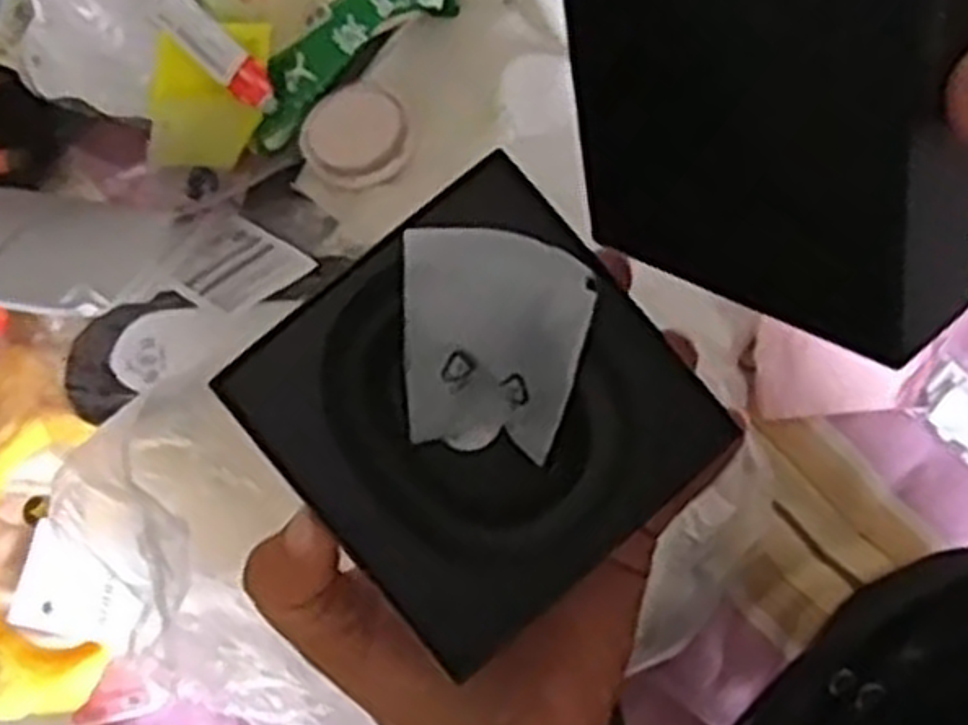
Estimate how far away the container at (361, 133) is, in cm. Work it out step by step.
Opposite edges: (359, 80), (359, 189)
True span ≈ 7.0 cm
Span in the image = 189 - 80 = 109 px
Focal length ≈ 1180 px
Depth = focal length · true span / span in the image = 1180 · 7.0 / 109 = 75.8 cm
